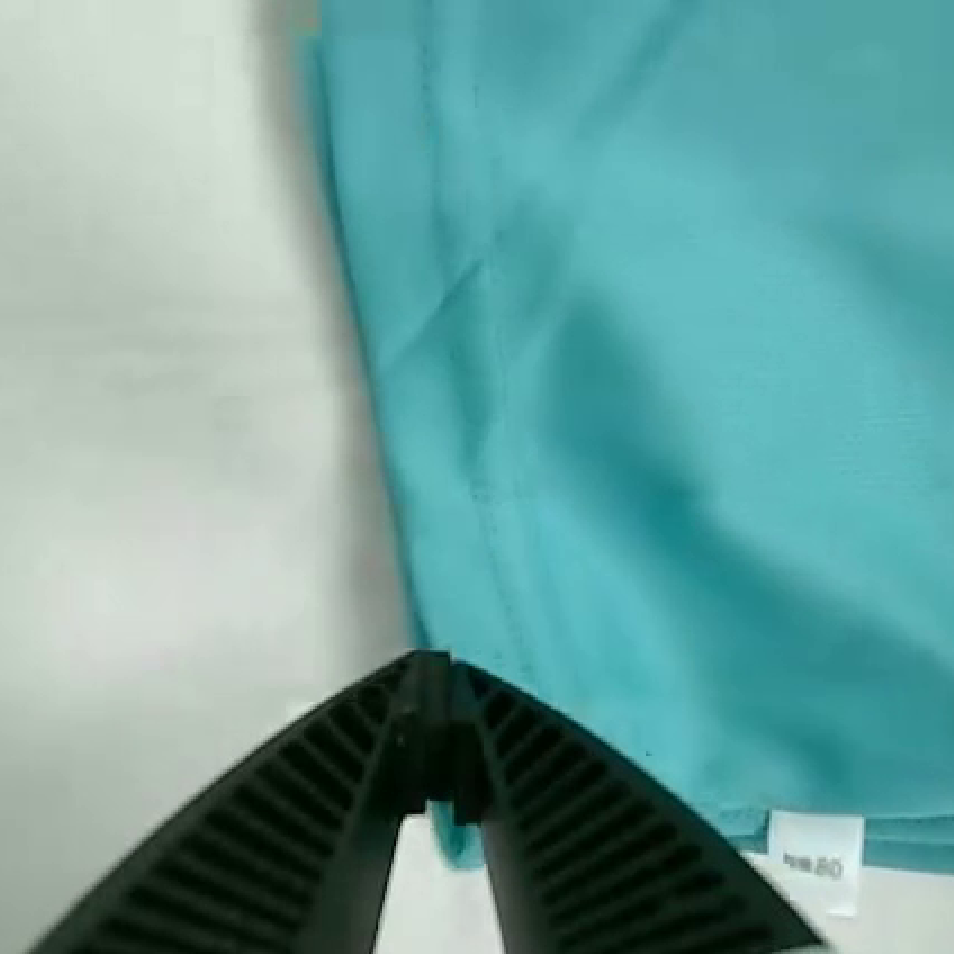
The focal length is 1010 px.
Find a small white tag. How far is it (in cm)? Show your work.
Position in the image: (813, 860)
Endpoints: (770, 862), (862, 868)
Size in the image = sqrt((862 - 770)^2 + (868 - 862)^2) = 92 px
Real size: about 1.6 cm
Depth = focal length * real size / size in the image = 1010 * 1.6 / 92 = 17.6 cm
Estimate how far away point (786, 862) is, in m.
0.175
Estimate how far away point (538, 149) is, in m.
0.145
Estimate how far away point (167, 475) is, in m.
0.161
